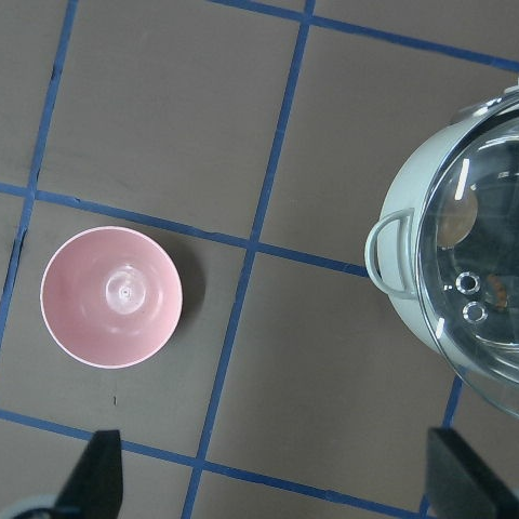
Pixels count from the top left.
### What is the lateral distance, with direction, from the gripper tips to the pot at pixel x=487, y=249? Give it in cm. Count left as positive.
-21.9

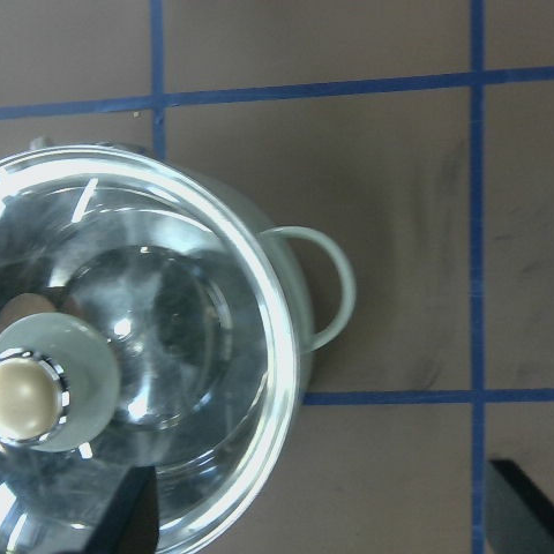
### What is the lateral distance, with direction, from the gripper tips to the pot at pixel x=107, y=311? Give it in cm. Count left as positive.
+12.4

